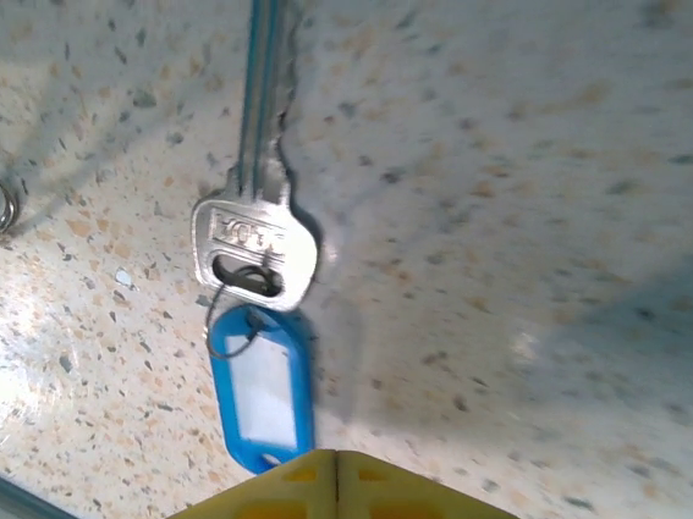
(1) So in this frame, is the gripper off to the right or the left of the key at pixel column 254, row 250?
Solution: Right
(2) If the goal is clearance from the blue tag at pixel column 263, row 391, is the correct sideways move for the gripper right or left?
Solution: Right
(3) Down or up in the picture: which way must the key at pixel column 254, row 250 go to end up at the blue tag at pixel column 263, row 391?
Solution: Down
